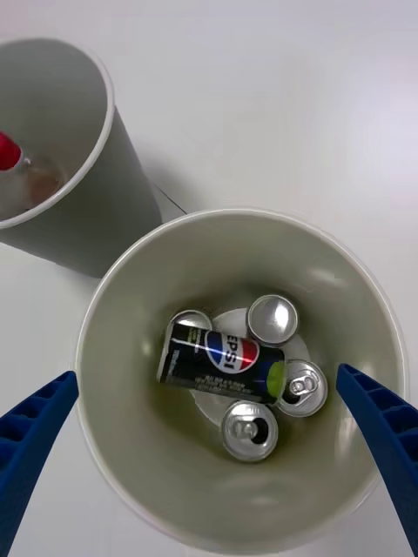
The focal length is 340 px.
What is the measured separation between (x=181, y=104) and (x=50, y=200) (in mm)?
375

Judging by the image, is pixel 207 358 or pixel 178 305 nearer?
pixel 207 358

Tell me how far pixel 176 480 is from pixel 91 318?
0.434 ft

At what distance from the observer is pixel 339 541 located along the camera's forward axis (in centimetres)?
36.6

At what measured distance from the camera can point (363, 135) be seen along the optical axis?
493mm

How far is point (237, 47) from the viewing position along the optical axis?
0.582m

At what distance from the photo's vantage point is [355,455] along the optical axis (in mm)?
233

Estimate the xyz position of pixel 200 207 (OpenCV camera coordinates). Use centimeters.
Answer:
(-0.7, -10.8, 50.2)

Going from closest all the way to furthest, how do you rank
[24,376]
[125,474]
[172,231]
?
[125,474] < [172,231] < [24,376]

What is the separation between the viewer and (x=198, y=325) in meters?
0.342

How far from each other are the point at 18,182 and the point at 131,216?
11.8 cm

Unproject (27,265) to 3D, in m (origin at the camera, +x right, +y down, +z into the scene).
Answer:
(-0.273, -0.025, 0.523)

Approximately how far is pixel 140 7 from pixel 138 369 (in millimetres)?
699

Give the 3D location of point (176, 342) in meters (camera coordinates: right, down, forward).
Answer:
(-0.025, 0.054, 0.300)

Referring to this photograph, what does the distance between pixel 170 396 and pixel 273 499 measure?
0.456 ft

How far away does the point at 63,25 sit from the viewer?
0.660 metres

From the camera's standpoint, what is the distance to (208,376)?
0.303m

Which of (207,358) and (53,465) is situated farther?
(53,465)

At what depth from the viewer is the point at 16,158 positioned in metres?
0.332

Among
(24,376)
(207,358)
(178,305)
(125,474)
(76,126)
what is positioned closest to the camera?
(125,474)

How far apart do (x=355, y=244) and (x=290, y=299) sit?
0.167 meters

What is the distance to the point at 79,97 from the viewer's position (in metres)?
0.366

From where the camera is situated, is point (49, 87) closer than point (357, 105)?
Yes
